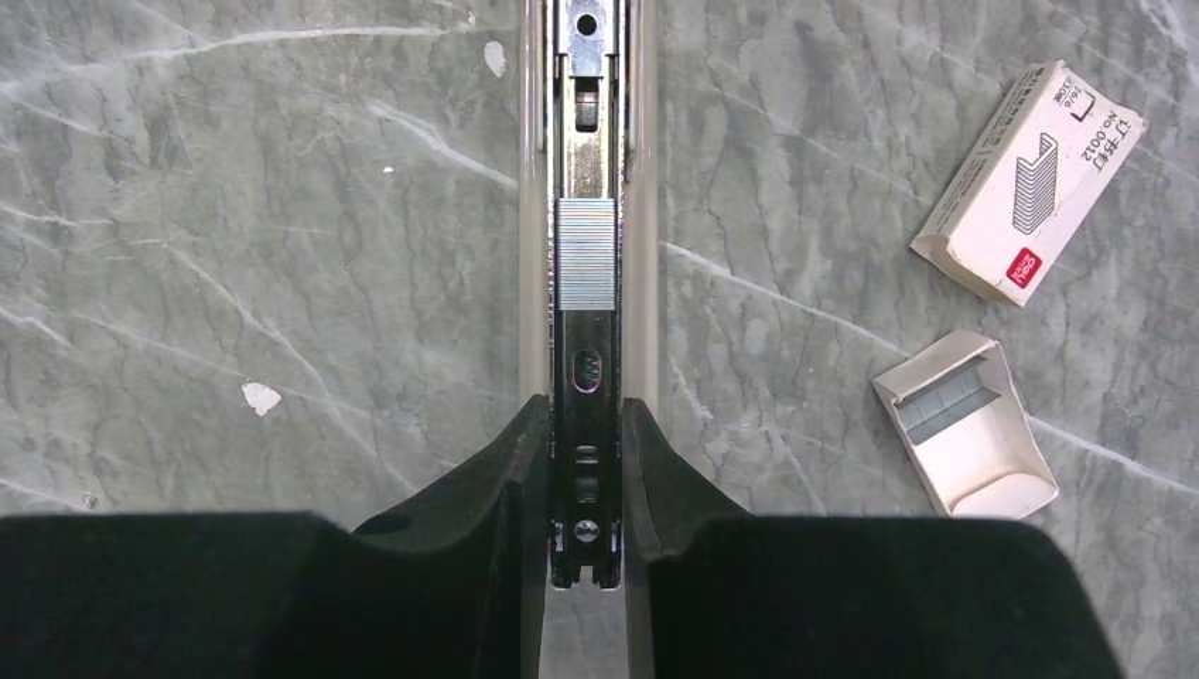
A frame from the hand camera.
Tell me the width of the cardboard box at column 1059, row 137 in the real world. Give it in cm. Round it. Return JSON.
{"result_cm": 3}
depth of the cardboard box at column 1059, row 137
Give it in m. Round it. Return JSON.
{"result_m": 0.15}
